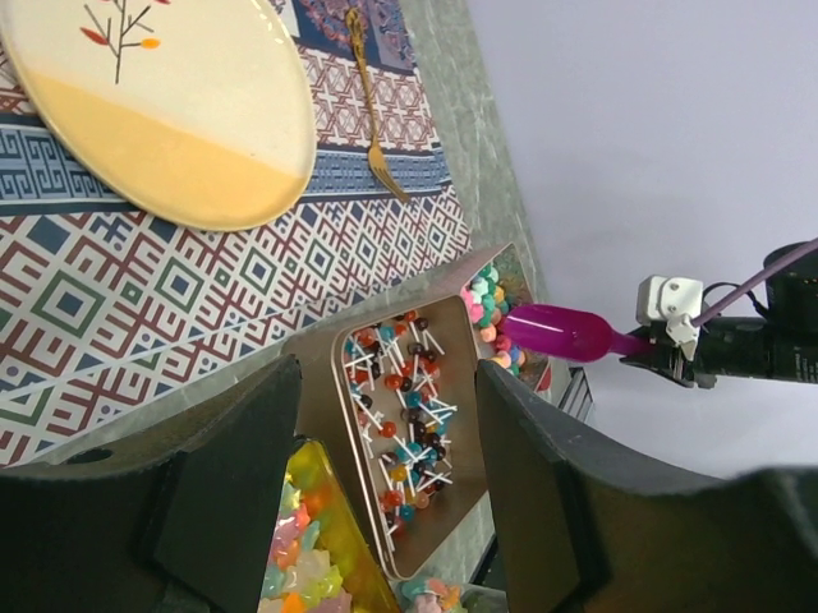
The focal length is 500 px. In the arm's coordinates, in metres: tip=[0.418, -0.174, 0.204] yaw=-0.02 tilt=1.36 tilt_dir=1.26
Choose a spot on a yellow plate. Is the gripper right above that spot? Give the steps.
Yellow plate: at (180, 98)
Spot straight below the gripper: (109, 412)
Error right in the picture: about -0.003 m
Error up in the picture: about 0.191 m
Picture right, in the arm's axes = (cos(yaw), sin(yaw)) = (cos(-0.02), sin(-0.02)) = (1.000, -0.020)
Picture up, in the arm's axes = (-sin(yaw), cos(yaw)) = (0.020, 1.000)
Move = error right * picture right + error up * picture up = -0.003 * (1.000, -0.020) + 0.191 * (0.020, 1.000) = (0.001, 0.191) m
Target = tip + move = (0.418, -0.174) + (0.001, 0.191) = (0.419, 0.017) m
Distance to move = sqrt(0.001^2 + 0.191^2) = 0.191 m
Lined up (within 0.02 m)? 0.191 >= 0.02, so no
